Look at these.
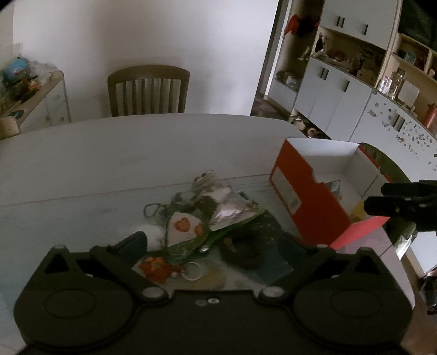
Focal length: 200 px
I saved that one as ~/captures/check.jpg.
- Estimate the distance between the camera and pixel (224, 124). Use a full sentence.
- The photo places pixel (224, 124) at a depth of 56.4 centimetres.
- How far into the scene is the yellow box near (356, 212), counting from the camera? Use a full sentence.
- Relative to the camera, the yellow box near (356, 212) sits at a depth of 35.1 centimetres.
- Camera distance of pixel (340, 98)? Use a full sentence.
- In camera coordinates, pixel (340, 98) has a depth of 167.8 centimetres.
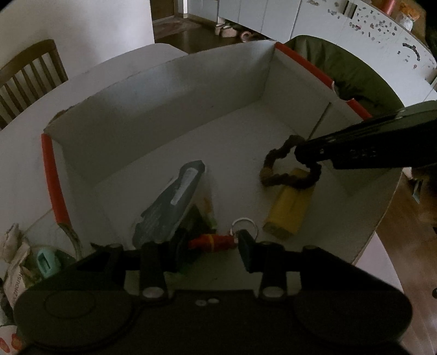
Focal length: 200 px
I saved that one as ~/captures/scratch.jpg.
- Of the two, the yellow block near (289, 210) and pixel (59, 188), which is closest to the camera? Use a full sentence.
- Between pixel (59, 188) and the yellow block near (289, 210), the nearer to the camera turns out to be pixel (59, 188).
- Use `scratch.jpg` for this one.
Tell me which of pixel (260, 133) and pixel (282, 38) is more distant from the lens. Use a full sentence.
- Between pixel (260, 133) and pixel (282, 38), the one lying at greater depth is pixel (282, 38).
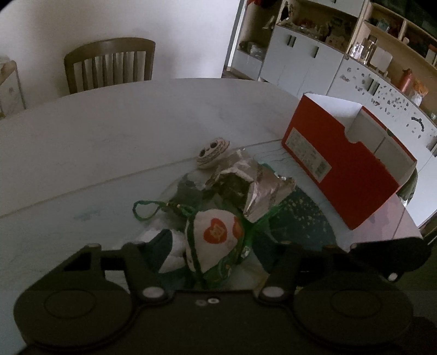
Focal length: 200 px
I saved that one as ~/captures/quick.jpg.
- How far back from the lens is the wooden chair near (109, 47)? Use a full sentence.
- The camera's distance to the wooden chair near (109, 47) comes out to 66.1 centimetres.
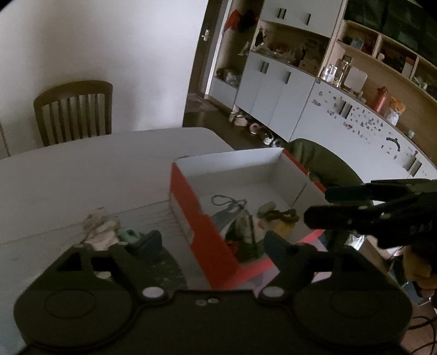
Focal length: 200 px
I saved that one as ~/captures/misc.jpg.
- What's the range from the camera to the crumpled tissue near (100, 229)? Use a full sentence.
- The camera is separated from the crumpled tissue near (100, 229) by 28.0 centimetres.
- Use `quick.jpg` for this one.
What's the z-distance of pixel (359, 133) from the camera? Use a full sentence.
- Seen from the camera, pixel (359, 133) lies at a depth of 40.7 centimetres.
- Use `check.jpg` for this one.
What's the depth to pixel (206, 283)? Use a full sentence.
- Along the camera's viewing axis, pixel (206, 283) is 23.7 centimetres out.
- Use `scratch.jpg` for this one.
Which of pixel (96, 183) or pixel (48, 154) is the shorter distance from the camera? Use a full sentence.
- Between pixel (96, 183) and pixel (48, 154), the one closer to the camera is pixel (48, 154).
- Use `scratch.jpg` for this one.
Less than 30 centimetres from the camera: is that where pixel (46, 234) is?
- yes
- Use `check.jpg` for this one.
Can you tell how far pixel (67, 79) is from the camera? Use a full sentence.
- From where the picture was taken, pixel (67, 79) is about 79.1 centimetres away.
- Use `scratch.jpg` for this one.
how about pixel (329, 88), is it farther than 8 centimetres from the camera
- yes
